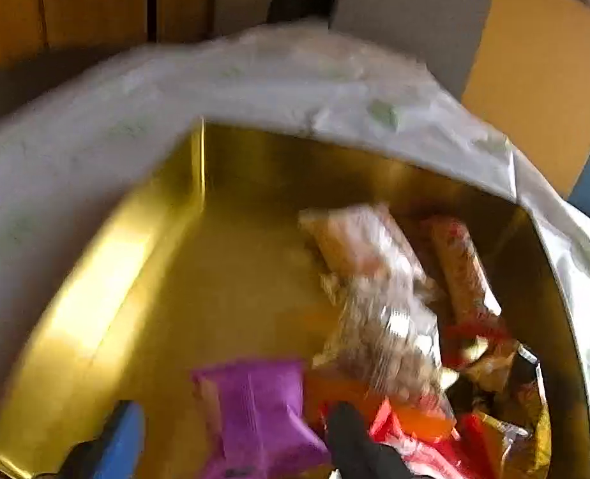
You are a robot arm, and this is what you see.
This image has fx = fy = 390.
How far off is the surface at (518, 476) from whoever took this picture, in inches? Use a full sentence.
The z-distance from the camera to the surface at (518, 476) is 5.7 in.
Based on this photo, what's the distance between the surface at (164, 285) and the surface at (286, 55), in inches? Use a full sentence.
Going straight from the surface at (164, 285) to the surface at (286, 55) covers 20.4 in.
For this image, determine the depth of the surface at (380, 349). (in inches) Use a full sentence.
The z-distance from the camera to the surface at (380, 349) is 7.0 in.
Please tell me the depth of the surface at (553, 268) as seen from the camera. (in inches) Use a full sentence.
The camera is separated from the surface at (553, 268) by 9.3 in.
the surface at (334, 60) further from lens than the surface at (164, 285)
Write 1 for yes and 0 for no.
1
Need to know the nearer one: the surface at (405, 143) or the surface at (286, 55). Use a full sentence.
The surface at (405, 143) and the surface at (286, 55) differ in depth, and the closer of them is the surface at (405, 143).
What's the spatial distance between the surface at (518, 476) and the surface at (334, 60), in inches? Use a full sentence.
distance from the surface at (518, 476) to the surface at (334, 60) is roughly 25.4 in
